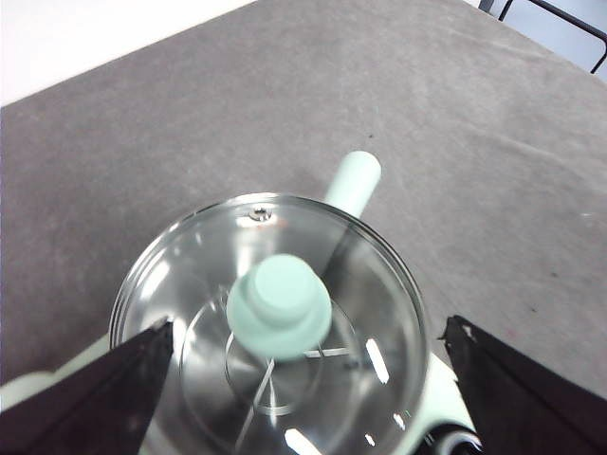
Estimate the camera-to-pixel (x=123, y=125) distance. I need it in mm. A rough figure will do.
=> 472 mm from the camera.
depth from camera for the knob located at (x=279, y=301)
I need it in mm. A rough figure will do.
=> About 185 mm.
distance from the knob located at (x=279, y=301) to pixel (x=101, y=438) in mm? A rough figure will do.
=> Roughly 102 mm in a straight line.
